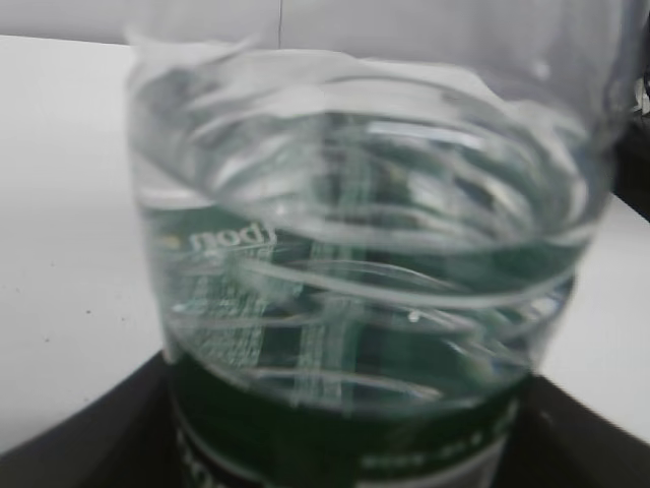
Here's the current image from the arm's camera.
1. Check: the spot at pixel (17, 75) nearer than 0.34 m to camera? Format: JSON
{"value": true}
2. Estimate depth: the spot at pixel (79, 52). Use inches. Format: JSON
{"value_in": 12.2}
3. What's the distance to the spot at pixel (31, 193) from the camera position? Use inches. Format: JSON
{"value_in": 7.3}
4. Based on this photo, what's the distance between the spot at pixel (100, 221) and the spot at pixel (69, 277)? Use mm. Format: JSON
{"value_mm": 32}
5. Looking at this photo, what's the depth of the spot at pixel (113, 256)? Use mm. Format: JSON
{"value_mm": 166}
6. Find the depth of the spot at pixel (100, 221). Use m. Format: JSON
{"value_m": 0.181}
